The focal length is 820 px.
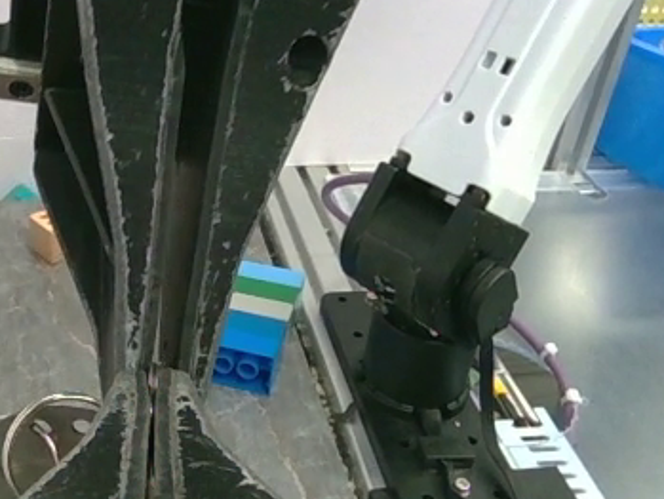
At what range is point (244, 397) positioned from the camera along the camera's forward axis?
50.9 centimetres

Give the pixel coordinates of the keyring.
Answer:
(27, 446)

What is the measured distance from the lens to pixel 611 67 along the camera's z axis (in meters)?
0.79

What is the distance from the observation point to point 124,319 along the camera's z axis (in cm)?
14.7

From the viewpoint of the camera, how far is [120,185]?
0.459 ft

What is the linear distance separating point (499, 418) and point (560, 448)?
0.125 ft

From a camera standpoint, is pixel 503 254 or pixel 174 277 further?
pixel 503 254

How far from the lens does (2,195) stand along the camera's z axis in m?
0.71

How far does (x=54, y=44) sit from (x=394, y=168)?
0.30 m

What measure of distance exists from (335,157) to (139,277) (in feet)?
2.16

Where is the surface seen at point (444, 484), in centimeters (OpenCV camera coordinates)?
(5.9, 12.8, 46.3)

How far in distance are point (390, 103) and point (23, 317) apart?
396 mm

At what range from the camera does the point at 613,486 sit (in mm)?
494

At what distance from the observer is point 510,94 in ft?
1.39

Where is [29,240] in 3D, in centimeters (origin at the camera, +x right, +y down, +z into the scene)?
(-23.5, -0.7, 61.1)

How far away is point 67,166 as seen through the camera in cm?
18.5

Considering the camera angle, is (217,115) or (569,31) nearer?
(217,115)

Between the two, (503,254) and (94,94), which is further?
(503,254)
